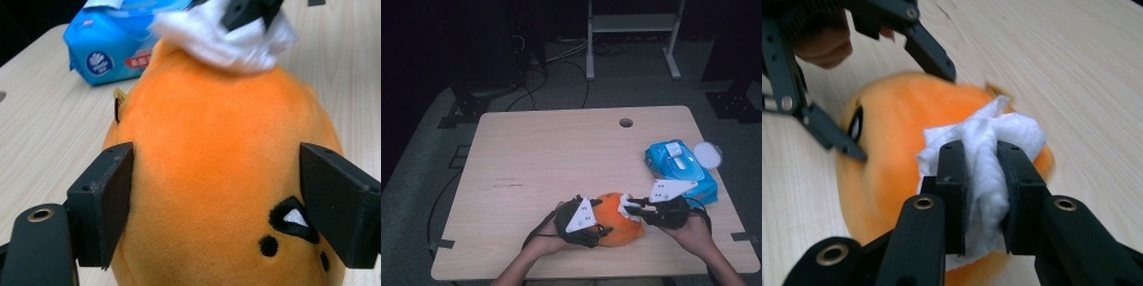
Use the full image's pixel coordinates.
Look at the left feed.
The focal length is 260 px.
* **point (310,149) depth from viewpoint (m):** 0.085
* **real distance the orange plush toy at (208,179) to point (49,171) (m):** 0.220
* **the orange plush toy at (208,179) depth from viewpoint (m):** 0.081
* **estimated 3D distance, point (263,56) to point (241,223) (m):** 0.071
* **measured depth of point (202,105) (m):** 0.106
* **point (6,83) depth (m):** 0.410
